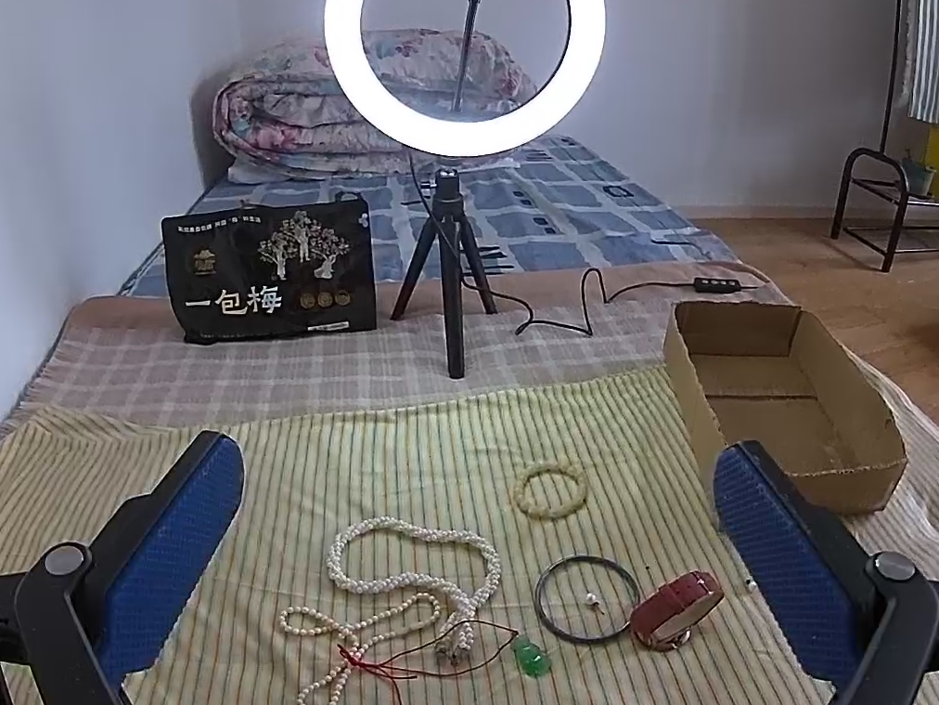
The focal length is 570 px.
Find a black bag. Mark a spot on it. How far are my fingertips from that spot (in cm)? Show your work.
Where the fingertips would meet: pixel (472, 427), depth ≈ 13.1 cm
Black bag: pixel (246, 272), depth ≈ 58.9 cm
Forward = object depth - fingertip depth = 58.9 - 13.1 = 45.8 cm
Right of the fingertips ≈ -24.6 cm
Down from the fingertips ≈ -4.1 cm
Distance = sqrt(forward^2 + right^2 + down^2) = sqrt(45.8^2 + (-24.6)^2 + (-4.1)^2) = 52.1 cm
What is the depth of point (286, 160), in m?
1.22
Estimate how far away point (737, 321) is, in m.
0.57
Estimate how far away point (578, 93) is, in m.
0.52
